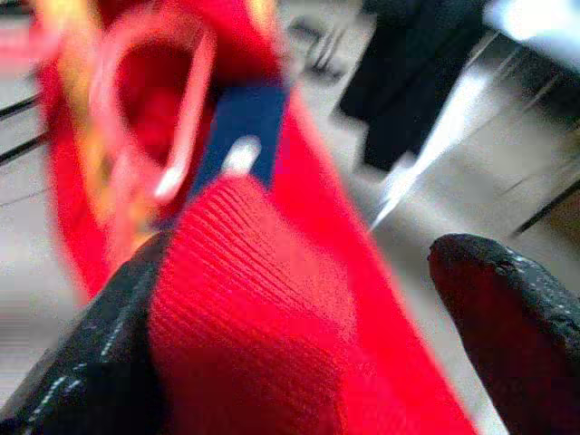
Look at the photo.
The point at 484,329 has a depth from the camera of 7.6 centimeters.
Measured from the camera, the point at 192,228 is 6.0 centimeters away.
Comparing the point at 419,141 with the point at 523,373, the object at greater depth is the point at 419,141.
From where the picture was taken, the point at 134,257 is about 7.4 centimeters away.
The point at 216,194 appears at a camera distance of 6.1 centimeters.
